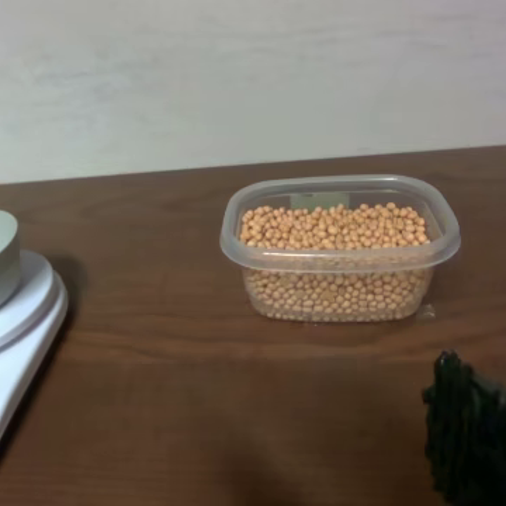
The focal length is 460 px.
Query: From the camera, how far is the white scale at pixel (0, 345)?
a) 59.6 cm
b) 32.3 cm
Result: b
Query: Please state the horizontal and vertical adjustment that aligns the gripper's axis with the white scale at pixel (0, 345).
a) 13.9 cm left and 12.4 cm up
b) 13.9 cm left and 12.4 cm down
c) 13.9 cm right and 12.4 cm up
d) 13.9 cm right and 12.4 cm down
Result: b
